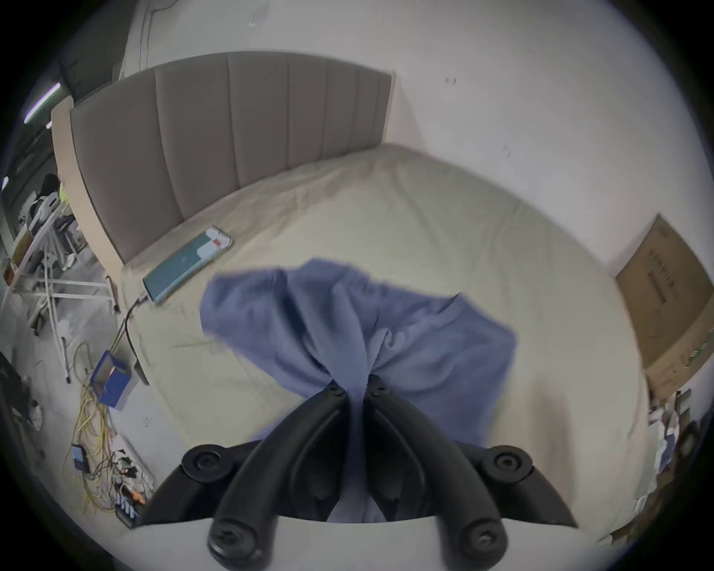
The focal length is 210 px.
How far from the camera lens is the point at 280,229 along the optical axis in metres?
0.331

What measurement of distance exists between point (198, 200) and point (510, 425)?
0.656 metres

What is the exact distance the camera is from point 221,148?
32.6 cm

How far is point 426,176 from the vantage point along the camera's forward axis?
60.0 cm

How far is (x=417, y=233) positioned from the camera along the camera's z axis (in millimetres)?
370

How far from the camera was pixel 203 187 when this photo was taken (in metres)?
0.344

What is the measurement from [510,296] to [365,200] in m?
0.340

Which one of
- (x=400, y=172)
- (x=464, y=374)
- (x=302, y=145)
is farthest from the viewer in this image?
(x=400, y=172)

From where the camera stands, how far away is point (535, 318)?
0.910 feet

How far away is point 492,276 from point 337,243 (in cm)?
27.3

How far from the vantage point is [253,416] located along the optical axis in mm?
157

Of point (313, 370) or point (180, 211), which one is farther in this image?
point (180, 211)

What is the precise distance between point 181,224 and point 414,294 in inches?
18.24

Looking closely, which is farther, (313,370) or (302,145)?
(302,145)

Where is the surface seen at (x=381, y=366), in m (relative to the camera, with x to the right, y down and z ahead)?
(0.021, 0.071, 0.177)

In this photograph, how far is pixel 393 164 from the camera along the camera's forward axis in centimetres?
63.7

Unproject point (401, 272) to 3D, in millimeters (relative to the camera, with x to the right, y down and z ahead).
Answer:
(63, -20, 300)

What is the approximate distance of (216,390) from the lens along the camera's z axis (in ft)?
0.537

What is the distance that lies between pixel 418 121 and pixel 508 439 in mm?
1161

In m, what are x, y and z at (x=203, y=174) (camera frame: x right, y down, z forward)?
(-0.323, -0.235, 0.327)

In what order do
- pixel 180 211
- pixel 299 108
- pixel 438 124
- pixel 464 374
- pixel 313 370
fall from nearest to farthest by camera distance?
pixel 313 370 < pixel 464 374 < pixel 180 211 < pixel 299 108 < pixel 438 124

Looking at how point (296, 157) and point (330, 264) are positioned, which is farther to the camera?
point (296, 157)

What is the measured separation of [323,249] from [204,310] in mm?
186
